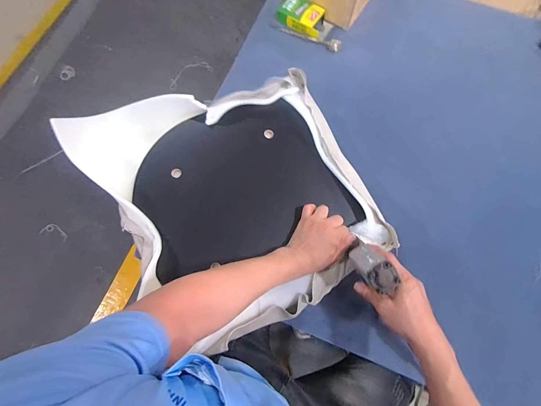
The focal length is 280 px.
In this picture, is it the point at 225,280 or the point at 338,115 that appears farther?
the point at 338,115

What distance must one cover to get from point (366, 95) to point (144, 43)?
152.7 cm

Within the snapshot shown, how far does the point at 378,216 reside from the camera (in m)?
0.55

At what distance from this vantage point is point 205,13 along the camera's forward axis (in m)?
1.71

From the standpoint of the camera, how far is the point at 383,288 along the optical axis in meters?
0.42

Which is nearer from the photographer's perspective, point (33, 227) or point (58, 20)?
point (33, 227)

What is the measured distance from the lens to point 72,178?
149.0 centimetres

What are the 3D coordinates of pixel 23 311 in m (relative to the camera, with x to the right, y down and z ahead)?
(-1.142, 0.500, 1.299)

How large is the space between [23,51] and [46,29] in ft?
0.59

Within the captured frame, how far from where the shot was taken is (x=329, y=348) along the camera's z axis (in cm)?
115.4

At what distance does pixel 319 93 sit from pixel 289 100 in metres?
0.13

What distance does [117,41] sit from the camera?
1.64 meters

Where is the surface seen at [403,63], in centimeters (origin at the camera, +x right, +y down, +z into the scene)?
(34.1, -35.6, 71.7)

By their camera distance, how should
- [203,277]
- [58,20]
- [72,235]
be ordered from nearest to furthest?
[203,277] < [72,235] < [58,20]

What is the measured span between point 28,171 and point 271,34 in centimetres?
151.6

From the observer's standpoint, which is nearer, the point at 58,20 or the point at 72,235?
the point at 72,235

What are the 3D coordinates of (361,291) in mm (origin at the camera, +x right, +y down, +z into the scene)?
(155, 150, 479)

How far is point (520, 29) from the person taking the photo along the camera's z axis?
771 mm

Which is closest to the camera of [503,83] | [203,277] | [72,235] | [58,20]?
[203,277]

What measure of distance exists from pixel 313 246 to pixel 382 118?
426 millimetres

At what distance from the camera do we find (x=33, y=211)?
145.7 centimetres

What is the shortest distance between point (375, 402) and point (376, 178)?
0.49 metres

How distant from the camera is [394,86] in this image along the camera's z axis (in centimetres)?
72.3
